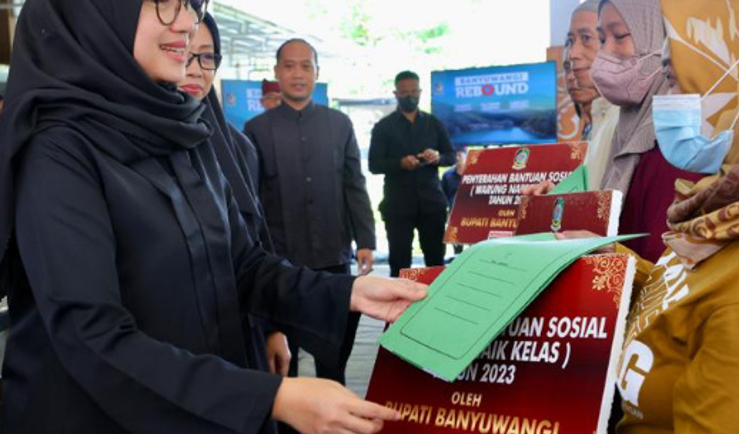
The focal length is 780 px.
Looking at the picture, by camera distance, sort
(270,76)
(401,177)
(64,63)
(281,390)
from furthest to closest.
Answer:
(270,76), (401,177), (64,63), (281,390)

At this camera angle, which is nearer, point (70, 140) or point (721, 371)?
point (721, 371)

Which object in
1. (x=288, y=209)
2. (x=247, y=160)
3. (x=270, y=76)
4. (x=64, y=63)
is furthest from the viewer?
(x=270, y=76)

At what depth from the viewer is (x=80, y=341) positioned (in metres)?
1.11

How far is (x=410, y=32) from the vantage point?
1493cm

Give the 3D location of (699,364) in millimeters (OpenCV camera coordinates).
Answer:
(413, 185, 951)

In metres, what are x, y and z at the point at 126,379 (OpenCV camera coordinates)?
(-0.34, 0.22, 1.10)

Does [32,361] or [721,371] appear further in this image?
[32,361]

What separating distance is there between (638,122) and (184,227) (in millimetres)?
1303

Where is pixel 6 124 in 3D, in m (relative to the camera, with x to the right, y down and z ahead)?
(-0.55, -0.14, 1.23)

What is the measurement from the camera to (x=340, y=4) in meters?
15.1

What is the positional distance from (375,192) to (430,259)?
9586mm

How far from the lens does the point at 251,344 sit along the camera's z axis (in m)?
1.99

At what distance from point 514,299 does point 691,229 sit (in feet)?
0.84

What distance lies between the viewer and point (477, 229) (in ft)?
8.79

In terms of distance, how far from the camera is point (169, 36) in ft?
4.46

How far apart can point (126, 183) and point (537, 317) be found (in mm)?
671

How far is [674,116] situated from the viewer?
118 centimetres

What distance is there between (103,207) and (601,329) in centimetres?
74

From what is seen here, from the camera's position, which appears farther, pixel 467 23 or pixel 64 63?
pixel 467 23

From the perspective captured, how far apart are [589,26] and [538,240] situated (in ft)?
6.68

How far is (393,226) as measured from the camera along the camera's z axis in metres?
6.01

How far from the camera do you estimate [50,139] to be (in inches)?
47.8
